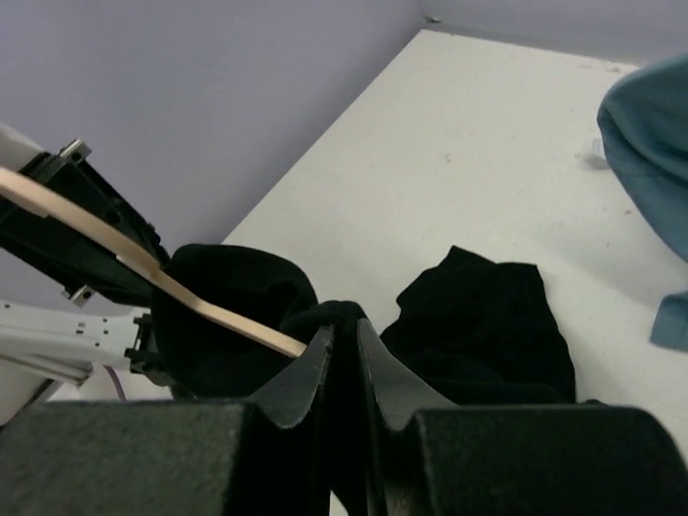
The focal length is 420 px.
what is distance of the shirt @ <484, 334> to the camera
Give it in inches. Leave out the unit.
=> 17.9
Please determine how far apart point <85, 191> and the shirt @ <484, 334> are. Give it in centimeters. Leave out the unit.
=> 38.3
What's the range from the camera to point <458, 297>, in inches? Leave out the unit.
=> 19.2
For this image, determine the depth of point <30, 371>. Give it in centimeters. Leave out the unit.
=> 77.2
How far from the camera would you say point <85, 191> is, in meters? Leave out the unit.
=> 0.263
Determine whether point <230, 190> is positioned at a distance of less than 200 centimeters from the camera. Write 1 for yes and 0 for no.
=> 1
